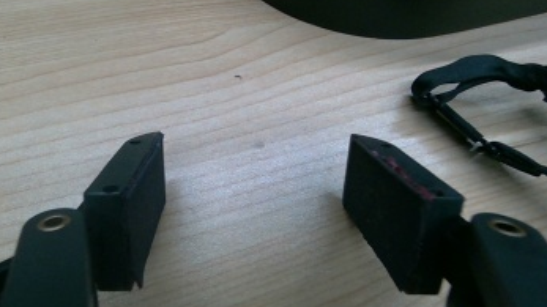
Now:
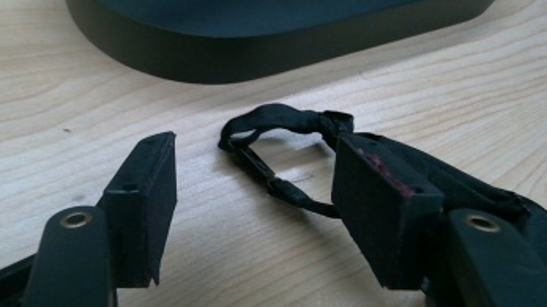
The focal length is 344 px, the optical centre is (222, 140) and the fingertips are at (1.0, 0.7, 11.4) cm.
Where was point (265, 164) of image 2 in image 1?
[470, 124]
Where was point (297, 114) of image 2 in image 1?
[516, 66]
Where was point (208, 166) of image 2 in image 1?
[396, 123]
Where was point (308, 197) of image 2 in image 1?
[538, 164]
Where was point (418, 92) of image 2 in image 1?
out of view
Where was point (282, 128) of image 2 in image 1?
[500, 81]
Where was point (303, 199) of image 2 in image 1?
[537, 165]
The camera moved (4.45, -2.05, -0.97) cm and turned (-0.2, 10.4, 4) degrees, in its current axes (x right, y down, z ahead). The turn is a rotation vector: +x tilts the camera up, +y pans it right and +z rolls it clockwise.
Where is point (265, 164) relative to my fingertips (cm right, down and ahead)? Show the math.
Match in image 1: (470, 124)
Lens distortion: small
Without the rotation = (470, 124) rotated by (0.2, -10.4, -4) degrees = (384, 111)
Disparity in x = 384 - 265 = 119 px
Pixels from centre = 384 - 222 = 162 px
Depth = (focal length × move right - pixels from centre × move ahead) / disparity = (344 × 4.45 - 162 × (-0.97)) / 119 = (1530.8 - (-157.14)) / 119 = 1687.94 / 119 = 14.2 cm
Right of the camera = (x - centre x) × depth / focal length = (265 - 222) × 14.2 / 344 = 1.8 cm
Down from the camera = (y - centre y) × depth / focal length = (164 - 140) × 14.2 / 344 = 1.0 cm
From the fingertips = (right, down, depth) - fingertips = (1.8, 1.0, 14.2) - (1.0, 0.7, 11.4) = (0.8, 0.3, 2.8) cm
Between the fingers? no
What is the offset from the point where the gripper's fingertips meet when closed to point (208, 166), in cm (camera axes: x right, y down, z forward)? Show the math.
Match in image 1: (396, 123)
Lens distortion: small
Without the rotation = (396, 123) rotated by (0.2, -10.4, -4) degrees = (322, 114)
Disparity in x = 322 - 208 = 114 px
Pixels from centre = 322 - 222 = 100 px
Depth = (focal length × move right - pixels from centre × move ahead) / disparity = (344 × 4.45 - 100 × (-0.97)) / 114 = (1530.8 - (-97)) / 114 = 1627.8 / 114 = 14.3 cm
Right of the camera = (x - centre x) × depth / focal length = (208 - 222) × 14.3 / 344 = -0.6 cm
Down from the camera = (y - centre y) × depth / focal length = (166 - 140) × 14.3 / 344 = 1.1 cm
From the fingertips = (right, down, depth) - fingertips = (-0.6, 1.1, 14.3) - (1.0, 0.7, 11.4) = (-1.6, 0.4, 2.9) cm
Between the fingers? no
